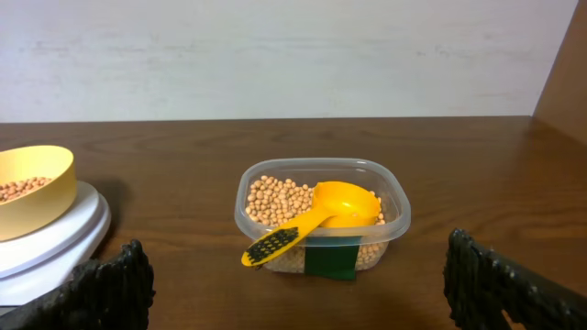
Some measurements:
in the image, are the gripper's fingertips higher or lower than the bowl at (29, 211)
lower

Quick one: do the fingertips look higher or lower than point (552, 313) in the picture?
higher

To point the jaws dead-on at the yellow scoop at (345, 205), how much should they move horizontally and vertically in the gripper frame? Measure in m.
right 0.048 m, down 0.076 m

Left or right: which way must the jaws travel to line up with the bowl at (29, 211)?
left

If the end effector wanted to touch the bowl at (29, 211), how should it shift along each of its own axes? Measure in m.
left 0.233 m, down 0.076 m, forward 0.147 m

